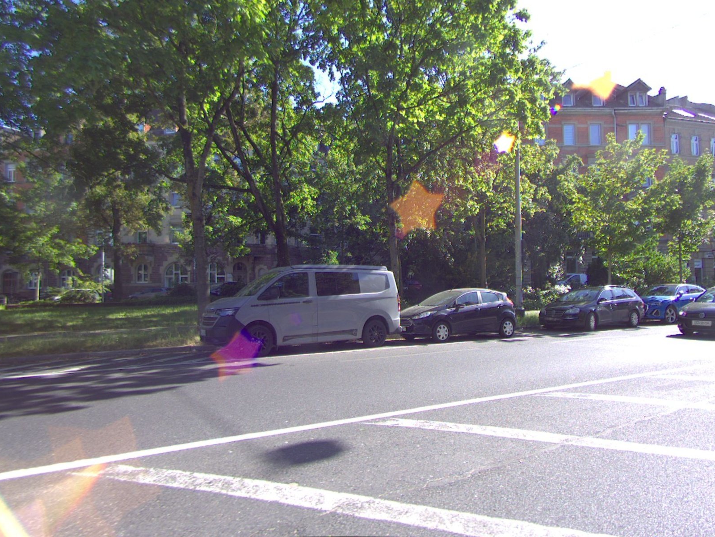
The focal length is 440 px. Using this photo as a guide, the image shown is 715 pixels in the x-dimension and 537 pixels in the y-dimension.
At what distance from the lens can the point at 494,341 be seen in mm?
11244

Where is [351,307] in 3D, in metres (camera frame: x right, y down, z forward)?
(-0.16, 0.91, 10.80)

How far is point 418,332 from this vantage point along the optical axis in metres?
12.0

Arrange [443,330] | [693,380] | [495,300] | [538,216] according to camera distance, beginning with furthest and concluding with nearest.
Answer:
[538,216] → [495,300] → [443,330] → [693,380]

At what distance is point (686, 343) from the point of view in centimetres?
1056

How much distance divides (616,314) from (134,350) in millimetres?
15639

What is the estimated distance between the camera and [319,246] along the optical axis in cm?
3952

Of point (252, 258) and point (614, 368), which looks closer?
point (614, 368)

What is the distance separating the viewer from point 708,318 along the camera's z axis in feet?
42.9

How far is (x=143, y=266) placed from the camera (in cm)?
4652

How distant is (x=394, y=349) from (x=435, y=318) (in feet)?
8.83

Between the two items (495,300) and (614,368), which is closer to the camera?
(614,368)

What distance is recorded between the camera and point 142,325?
13756mm

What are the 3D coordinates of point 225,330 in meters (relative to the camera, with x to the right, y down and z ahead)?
(-2.78, 1.25, 9.21)

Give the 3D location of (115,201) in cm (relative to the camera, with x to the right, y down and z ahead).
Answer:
(-1646, -440, 2964)

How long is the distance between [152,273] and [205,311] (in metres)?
36.9

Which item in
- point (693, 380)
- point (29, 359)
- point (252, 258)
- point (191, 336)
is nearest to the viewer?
point (693, 380)

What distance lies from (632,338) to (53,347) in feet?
46.2

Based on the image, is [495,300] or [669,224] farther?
[669,224]

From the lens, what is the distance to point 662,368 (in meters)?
7.48

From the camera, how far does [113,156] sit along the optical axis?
706 inches

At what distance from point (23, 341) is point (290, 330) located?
6.18 m

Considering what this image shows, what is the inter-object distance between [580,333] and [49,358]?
14.0m
